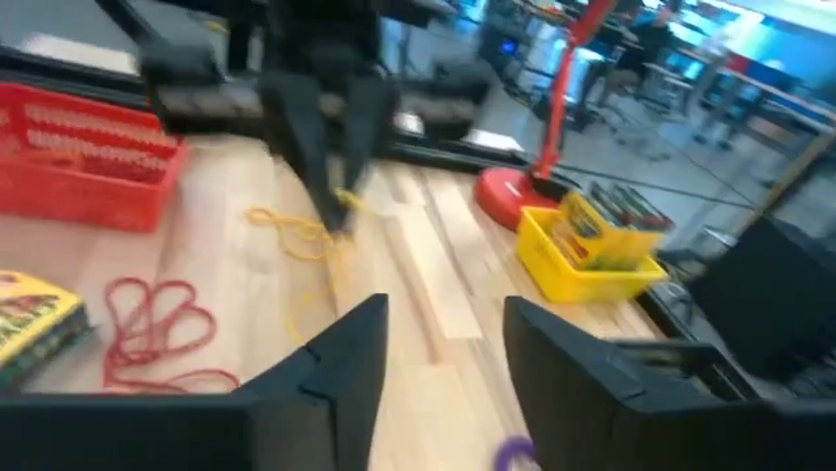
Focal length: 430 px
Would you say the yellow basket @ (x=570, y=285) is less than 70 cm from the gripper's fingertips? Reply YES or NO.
YES.

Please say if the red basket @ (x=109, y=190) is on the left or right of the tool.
The answer is left.

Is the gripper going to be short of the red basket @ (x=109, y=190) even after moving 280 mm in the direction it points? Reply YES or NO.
NO.

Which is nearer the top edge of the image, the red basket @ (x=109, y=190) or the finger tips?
The red basket @ (x=109, y=190) is nearer the top of the image than the finger tips.

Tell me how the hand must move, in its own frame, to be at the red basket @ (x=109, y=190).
The hand-frame displacement from the fingertips to the red basket @ (x=109, y=190) is 24.0 cm left, 2.2 cm down and 21.1 cm forward.

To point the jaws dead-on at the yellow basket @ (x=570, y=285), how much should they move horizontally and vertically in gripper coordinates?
Move the gripper 15.3 cm right and 14.9 cm down.

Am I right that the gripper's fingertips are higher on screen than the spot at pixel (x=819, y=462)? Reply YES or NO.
YES.

